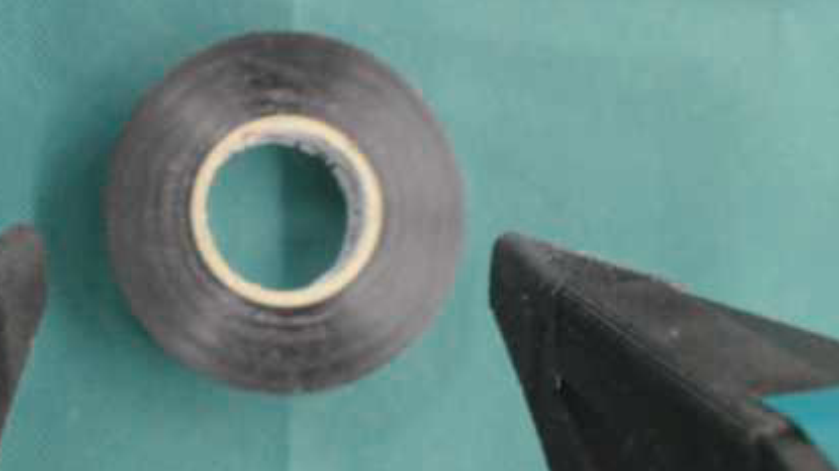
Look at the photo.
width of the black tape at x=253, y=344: 7 centimeters
